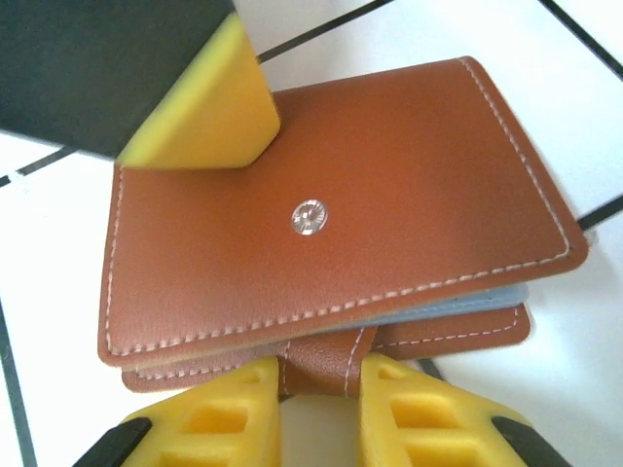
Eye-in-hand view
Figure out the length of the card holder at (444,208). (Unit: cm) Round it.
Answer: 10
